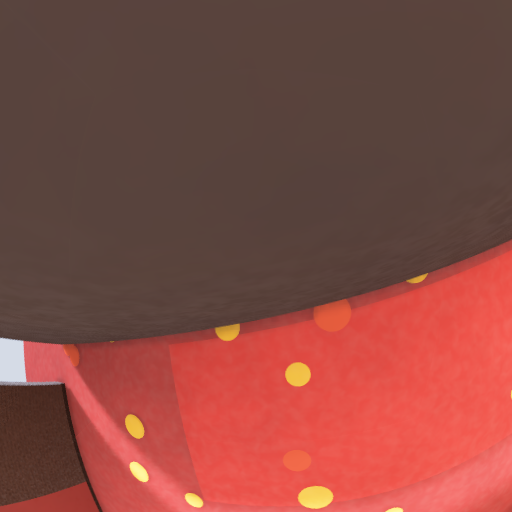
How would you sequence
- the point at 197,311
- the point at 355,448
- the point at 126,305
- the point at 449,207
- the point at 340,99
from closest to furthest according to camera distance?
the point at 340,99, the point at 449,207, the point at 126,305, the point at 197,311, the point at 355,448

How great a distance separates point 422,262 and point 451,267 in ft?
1.326

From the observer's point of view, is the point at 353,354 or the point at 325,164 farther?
the point at 353,354

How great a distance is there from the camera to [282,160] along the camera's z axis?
0.101 meters

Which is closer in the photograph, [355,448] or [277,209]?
[277,209]

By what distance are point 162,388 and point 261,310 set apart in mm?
644

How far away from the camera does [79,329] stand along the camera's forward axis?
0.499 metres

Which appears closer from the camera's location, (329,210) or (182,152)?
(182,152)

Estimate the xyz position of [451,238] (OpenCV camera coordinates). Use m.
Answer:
(0.322, -0.029, 0.298)

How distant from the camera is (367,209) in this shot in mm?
161

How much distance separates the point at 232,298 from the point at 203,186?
0.927 feet

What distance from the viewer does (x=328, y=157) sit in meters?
0.103

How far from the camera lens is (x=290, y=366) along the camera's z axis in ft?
2.413

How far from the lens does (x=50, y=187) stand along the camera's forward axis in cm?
7.7

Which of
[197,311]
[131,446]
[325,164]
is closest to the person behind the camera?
[325,164]

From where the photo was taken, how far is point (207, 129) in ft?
0.254

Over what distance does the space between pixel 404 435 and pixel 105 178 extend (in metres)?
0.978

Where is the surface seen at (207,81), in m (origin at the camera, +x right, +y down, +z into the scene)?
(-0.015, -0.054, 0.059)

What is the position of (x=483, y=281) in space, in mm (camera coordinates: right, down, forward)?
(847, 95, 593)

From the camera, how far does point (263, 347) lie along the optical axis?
78.2 cm

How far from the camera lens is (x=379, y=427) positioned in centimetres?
57.8

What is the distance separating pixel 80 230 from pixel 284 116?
12.7cm
